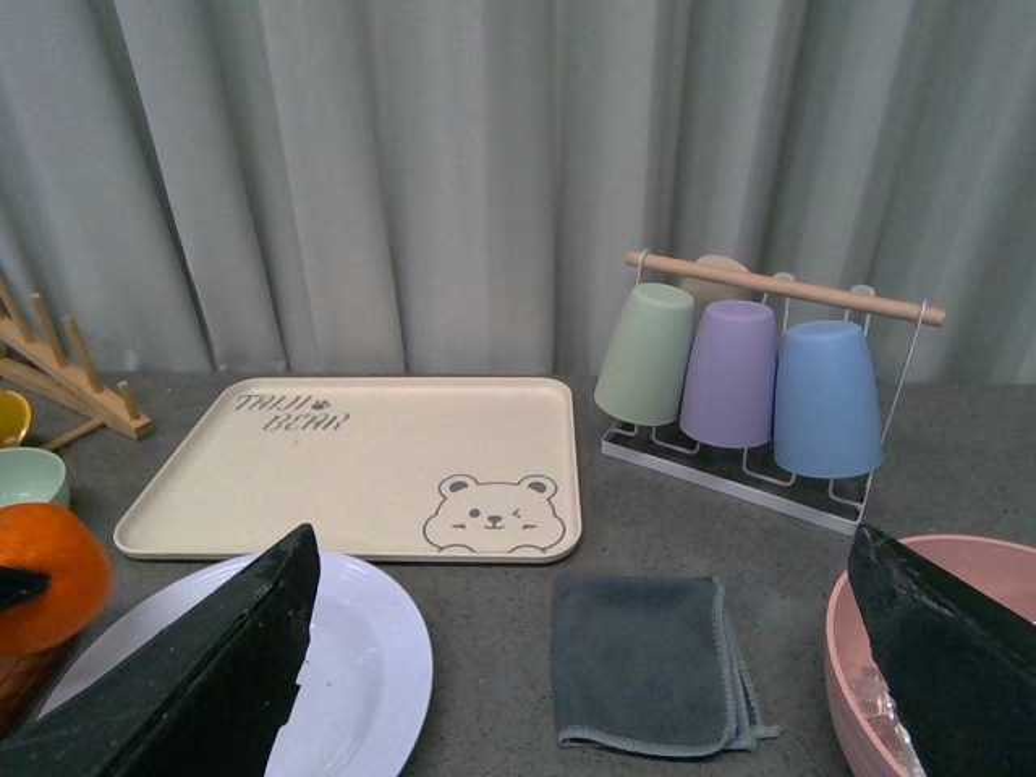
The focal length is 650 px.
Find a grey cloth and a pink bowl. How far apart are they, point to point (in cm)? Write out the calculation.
Grey cloth: at (653, 680), depth ≈ 39.9 cm
Pink bowl: at (997, 567), depth ≈ 37.7 cm
Gap across the image ≈ 21.4 cm
Depth gap = 39.9 − 37.7 = 2.2 cm
Distance = √(gap across the image² + depth gap²) = √(21.4² + 2.2²) = 21.5 cm
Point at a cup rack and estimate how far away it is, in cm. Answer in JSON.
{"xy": [750, 476], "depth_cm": 57.4}
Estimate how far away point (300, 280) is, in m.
0.720
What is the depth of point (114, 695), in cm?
6.5
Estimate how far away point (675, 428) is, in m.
0.628
